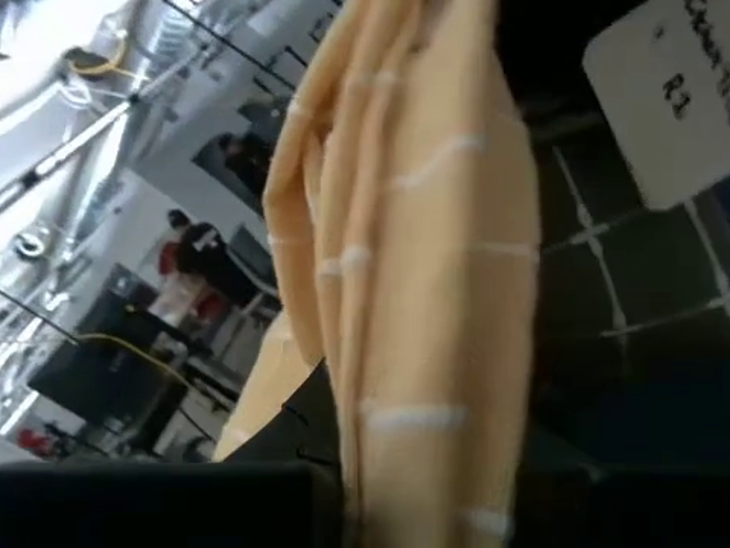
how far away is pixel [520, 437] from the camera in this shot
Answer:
6.3 cm.
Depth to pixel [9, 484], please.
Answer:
3.3 cm.
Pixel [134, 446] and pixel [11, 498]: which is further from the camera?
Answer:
Pixel [134, 446].
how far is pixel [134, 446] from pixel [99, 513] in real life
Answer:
319.6 cm.
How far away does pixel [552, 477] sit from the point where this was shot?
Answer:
4.5 cm.
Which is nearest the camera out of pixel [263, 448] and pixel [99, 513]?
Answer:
Pixel [99, 513].
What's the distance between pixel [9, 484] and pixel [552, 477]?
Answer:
4.4 cm.
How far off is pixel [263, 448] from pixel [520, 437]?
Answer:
3.2 cm.
